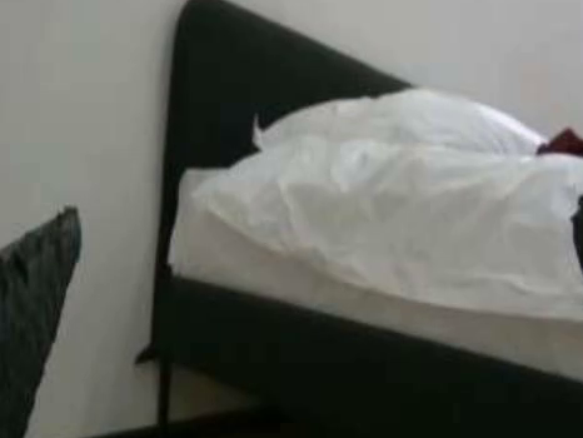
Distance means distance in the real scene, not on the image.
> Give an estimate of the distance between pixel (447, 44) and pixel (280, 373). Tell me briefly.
About 138.8 cm.
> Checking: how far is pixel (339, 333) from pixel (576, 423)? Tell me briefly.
Close to 37.3 cm.
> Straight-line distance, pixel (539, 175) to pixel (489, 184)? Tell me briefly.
Close to 6.7 cm.
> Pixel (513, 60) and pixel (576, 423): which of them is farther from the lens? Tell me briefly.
Pixel (513, 60) is the more distant one.
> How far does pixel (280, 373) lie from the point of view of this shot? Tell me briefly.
Somewhere near 110.1 cm.
